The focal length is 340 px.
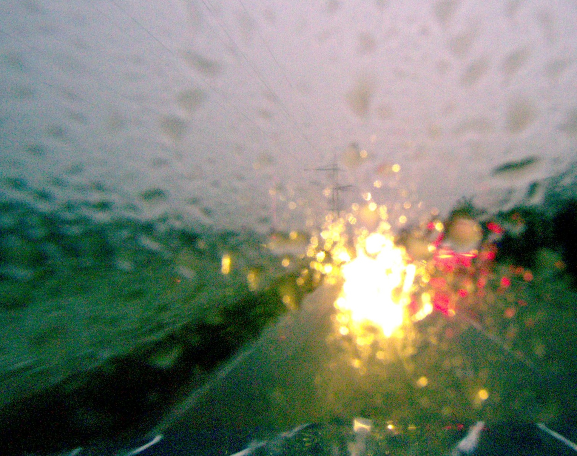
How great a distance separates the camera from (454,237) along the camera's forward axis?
1594 inches

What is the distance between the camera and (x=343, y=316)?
7671 millimetres

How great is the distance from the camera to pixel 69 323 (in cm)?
2537

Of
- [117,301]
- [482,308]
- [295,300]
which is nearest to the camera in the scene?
[482,308]

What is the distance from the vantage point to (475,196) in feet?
145

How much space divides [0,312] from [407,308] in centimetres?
3348

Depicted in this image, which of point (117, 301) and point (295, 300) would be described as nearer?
point (295, 300)

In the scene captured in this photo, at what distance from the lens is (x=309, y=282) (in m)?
16.1

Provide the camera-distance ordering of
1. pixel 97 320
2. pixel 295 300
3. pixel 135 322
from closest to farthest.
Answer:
pixel 295 300
pixel 135 322
pixel 97 320

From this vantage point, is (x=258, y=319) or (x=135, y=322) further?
(x=135, y=322)

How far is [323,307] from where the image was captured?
30.7 feet

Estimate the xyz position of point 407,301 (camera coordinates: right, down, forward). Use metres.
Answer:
(3.47, 2.11, 9.33)

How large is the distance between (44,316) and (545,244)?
34.4 m

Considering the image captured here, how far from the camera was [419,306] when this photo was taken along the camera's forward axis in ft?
28.0

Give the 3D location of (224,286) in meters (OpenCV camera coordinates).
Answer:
(-6.73, 6.90, 42.27)

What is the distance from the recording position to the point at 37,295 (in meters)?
40.8

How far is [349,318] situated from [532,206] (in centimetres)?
2200

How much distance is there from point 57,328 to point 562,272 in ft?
95.3

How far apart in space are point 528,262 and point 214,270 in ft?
199

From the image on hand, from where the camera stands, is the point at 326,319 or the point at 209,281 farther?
the point at 209,281

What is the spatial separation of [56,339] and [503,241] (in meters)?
29.6

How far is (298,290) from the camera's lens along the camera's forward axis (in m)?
13.3

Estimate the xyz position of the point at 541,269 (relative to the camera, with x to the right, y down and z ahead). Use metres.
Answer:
(14.60, 2.36, 17.05)
